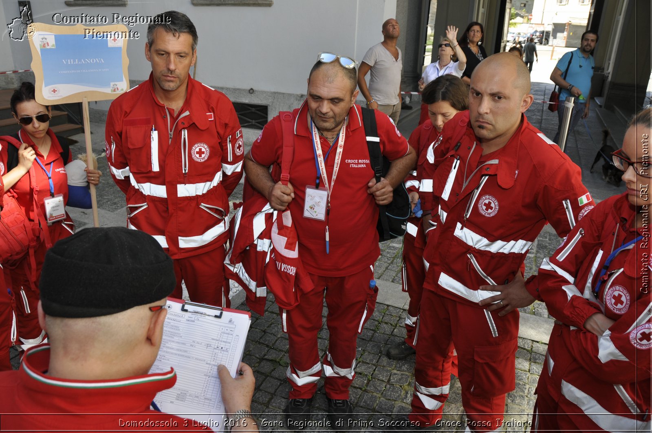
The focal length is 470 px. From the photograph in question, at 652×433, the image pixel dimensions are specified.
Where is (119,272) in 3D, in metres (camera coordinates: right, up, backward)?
(-0.58, -0.16, -1.32)

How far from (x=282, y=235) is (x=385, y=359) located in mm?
1581

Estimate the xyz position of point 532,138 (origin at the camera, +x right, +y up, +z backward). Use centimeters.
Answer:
(111, 42, -251)

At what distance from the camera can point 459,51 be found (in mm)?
7781

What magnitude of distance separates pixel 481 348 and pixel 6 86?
1275 centimetres

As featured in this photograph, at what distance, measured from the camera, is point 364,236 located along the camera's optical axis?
120 inches

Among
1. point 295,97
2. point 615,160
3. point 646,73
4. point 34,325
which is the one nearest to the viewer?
point 615,160

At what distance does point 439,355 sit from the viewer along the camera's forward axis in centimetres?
299

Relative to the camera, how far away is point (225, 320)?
1.97 metres

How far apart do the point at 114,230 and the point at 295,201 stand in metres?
1.60

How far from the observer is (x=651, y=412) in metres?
1.77

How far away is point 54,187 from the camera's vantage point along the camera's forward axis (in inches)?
136

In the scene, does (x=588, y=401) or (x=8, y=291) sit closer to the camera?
(x=588, y=401)

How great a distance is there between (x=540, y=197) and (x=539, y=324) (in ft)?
7.56

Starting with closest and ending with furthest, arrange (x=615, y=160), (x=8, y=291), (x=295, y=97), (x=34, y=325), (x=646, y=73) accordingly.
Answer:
(x=615, y=160) → (x=8, y=291) → (x=34, y=325) → (x=295, y=97) → (x=646, y=73)

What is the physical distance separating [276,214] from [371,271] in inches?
29.2

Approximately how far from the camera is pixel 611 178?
789 centimetres

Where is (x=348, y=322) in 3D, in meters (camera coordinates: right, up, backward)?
(0.15, -0.72, -3.16)

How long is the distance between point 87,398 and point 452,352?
258 centimetres

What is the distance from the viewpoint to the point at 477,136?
104 inches

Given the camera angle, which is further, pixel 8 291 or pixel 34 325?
pixel 34 325

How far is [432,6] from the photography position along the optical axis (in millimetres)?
13930

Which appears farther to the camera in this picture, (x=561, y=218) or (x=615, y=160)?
(x=561, y=218)
